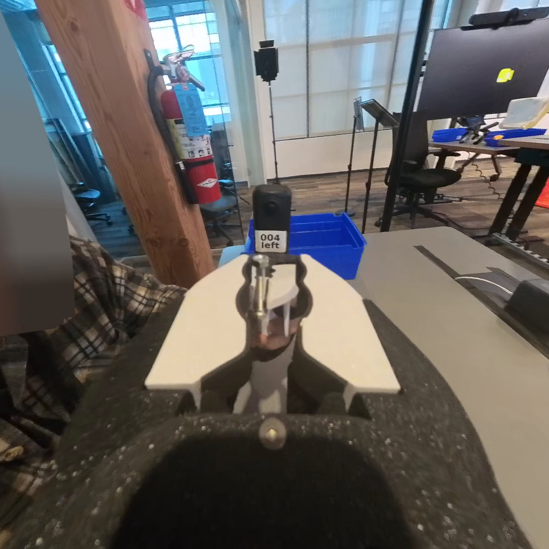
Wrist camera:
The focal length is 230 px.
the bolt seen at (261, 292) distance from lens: 0.154 m
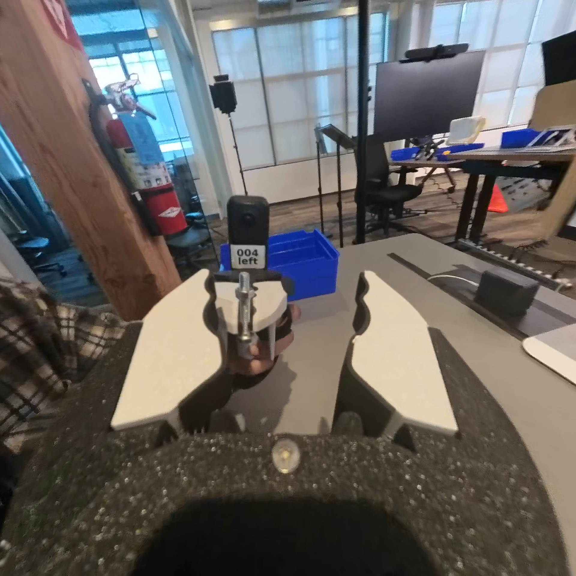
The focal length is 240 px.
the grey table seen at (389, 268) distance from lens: 0.653 m
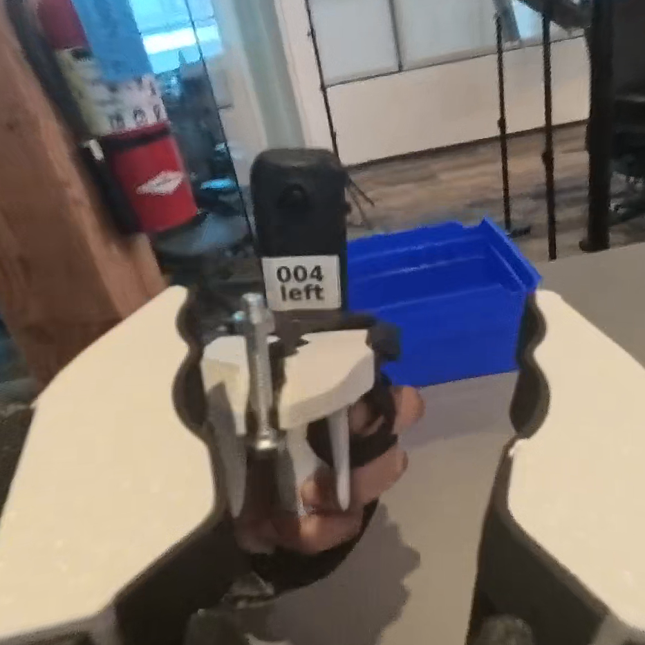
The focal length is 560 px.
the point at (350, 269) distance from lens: 0.710 m
